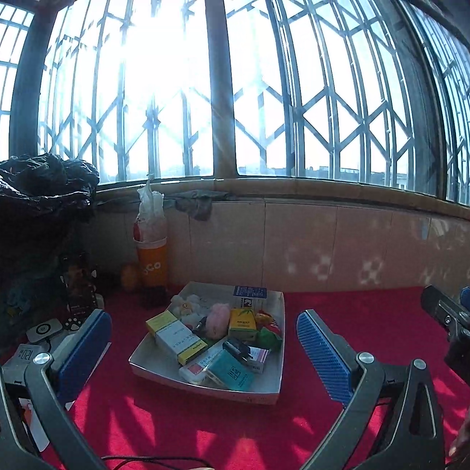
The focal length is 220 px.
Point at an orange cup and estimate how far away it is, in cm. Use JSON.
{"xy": [153, 260], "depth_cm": 54.6}
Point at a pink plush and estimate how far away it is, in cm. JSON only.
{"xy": [217, 320], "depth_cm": 40.0}
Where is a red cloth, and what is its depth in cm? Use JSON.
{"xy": [125, 413], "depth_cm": 25.9}
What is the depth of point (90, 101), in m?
0.723
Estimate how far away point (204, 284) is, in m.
0.582
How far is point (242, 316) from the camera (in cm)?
41.9
